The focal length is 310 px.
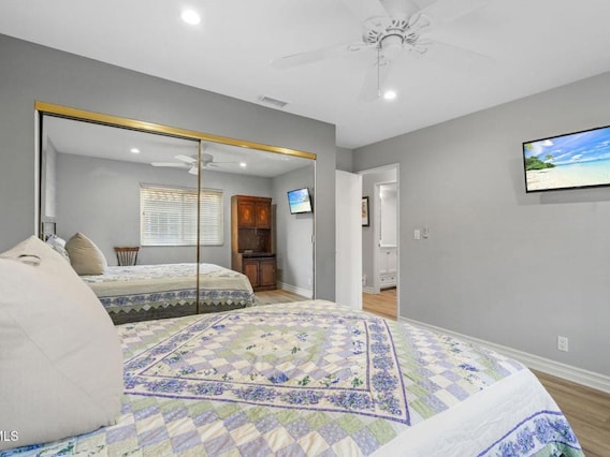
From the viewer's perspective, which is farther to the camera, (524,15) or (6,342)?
(524,15)

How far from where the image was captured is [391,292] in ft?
21.2

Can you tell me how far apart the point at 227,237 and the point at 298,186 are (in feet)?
3.30

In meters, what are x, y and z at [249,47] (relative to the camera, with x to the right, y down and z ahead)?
(-0.39, -1.30, 2.26)

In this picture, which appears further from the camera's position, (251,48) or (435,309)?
(435,309)

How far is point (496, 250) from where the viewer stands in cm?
321

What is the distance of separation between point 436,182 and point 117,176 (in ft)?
11.1

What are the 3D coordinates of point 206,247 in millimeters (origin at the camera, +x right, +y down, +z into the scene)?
(-925, 177, 2994)

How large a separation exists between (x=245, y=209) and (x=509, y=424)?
2.68 metres

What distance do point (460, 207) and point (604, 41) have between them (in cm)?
182

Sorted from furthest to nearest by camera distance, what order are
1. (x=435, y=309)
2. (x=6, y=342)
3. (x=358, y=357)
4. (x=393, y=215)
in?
(x=393, y=215), (x=435, y=309), (x=358, y=357), (x=6, y=342)

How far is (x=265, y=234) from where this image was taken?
3.36 meters

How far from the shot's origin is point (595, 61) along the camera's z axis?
7.66ft

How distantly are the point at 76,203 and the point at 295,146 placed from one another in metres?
2.08

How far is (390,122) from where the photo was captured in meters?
3.78

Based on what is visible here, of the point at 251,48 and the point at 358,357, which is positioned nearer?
the point at 358,357

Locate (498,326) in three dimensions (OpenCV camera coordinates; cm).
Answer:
(202, 102, 318)

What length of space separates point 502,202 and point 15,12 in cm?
411

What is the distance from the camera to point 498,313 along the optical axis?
3.18 m

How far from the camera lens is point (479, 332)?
334 centimetres

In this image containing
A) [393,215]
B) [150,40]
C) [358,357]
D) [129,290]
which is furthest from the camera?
[393,215]

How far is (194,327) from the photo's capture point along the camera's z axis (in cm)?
184

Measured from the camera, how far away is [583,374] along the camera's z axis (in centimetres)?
260
